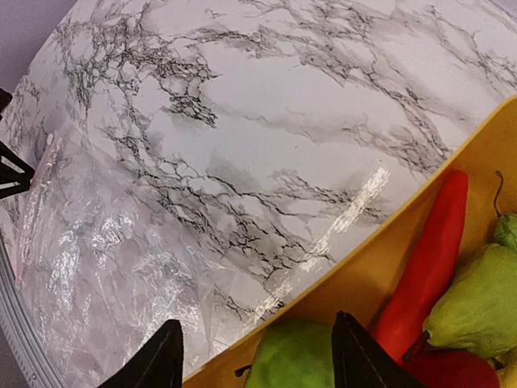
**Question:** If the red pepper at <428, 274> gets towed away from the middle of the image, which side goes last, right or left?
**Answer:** left

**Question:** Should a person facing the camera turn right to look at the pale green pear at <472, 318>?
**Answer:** no

